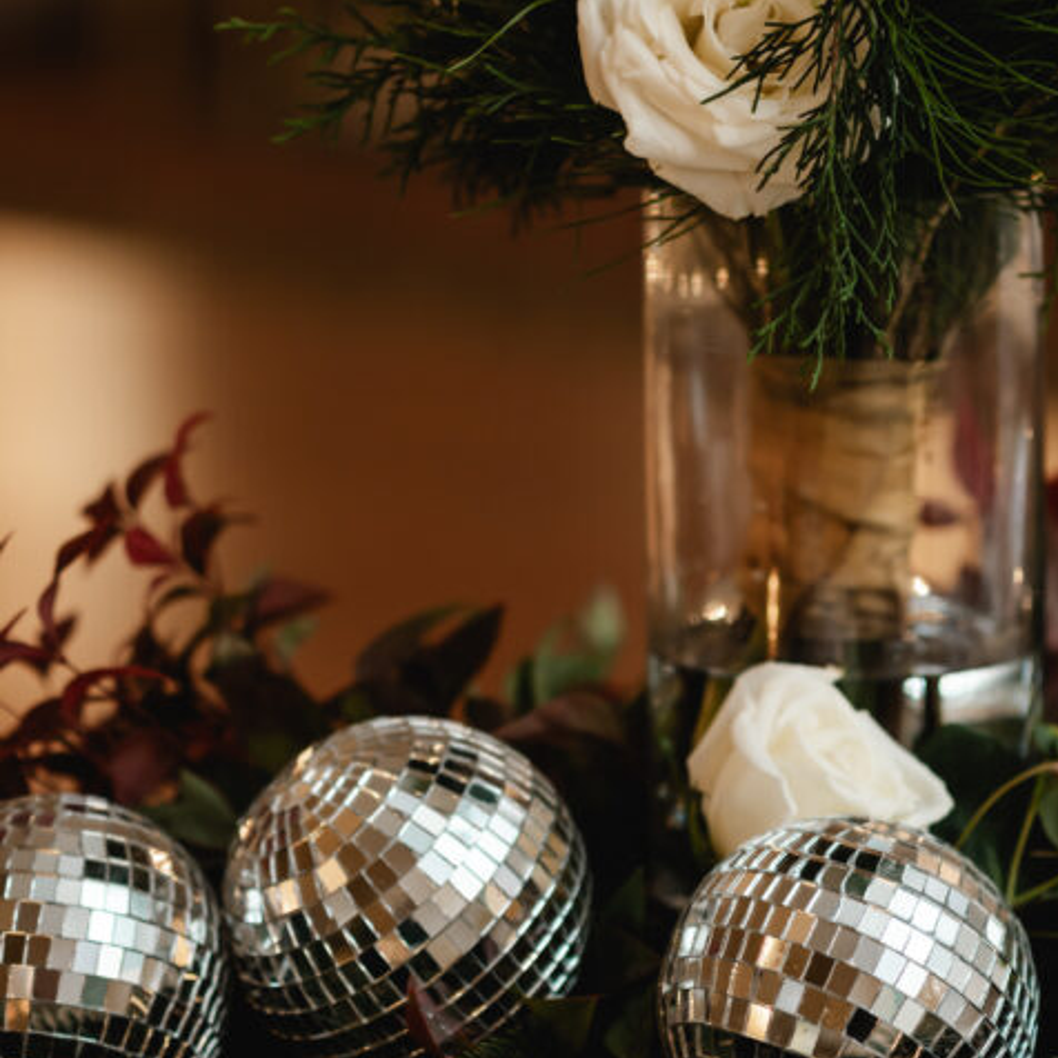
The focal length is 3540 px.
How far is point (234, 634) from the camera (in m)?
0.968
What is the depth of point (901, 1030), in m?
0.752
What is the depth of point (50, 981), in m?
0.784
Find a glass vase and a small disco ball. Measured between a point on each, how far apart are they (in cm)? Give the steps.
Glass vase: at (845, 485), depth ≈ 86.5 cm
Small disco ball: at (847, 1003), depth ≈ 75.3 cm
Difference in the image plane ≈ 10.2 cm
Depth difference = 86.5 - 75.3 = 11.2 cm
Distance = √(difference in the image plane² + depth difference²) = √(10.2² + 11.2²) = 15.1 cm
